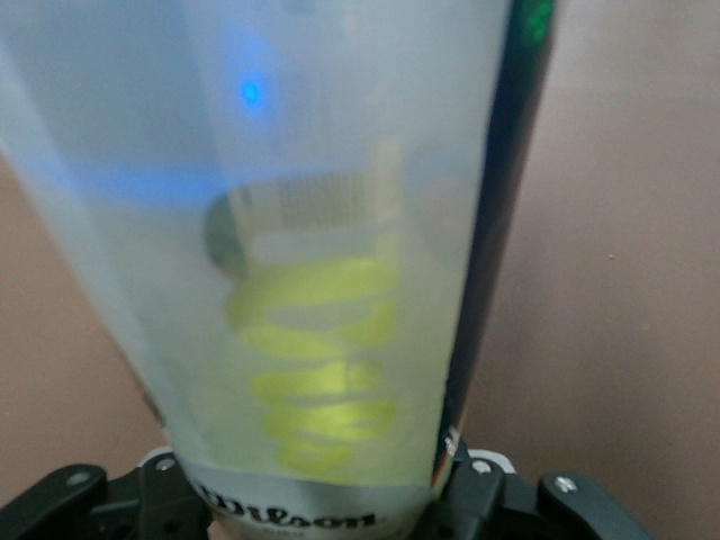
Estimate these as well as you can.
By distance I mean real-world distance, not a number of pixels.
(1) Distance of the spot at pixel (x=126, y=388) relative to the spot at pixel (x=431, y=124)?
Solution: They're about 20.8 cm apart.
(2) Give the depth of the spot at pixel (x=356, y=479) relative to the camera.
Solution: Looks like 7.5 cm.
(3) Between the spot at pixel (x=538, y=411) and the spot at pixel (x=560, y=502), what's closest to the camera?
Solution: Should be the spot at pixel (x=560, y=502).
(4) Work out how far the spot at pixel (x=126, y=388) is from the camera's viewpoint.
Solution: That's 21.0 cm.
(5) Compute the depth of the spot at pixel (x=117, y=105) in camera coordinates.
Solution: 5.0 cm, roughly.
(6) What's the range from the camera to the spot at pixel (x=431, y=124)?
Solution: About 6.2 cm.
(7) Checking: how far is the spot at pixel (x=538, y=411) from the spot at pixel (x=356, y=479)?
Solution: It's about 14.2 cm.
